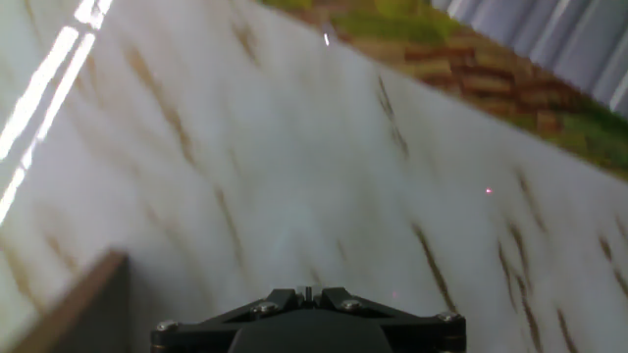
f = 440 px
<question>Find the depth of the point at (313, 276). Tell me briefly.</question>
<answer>0.386 m from the camera.</answer>
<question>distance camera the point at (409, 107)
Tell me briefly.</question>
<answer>I'd estimate 0.382 m.</answer>
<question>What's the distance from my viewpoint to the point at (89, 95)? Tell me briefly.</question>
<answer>Looks like 0.397 m.</answer>
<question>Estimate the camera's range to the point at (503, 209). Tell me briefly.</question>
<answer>The camera is 0.377 m from the point at (503, 209).</answer>
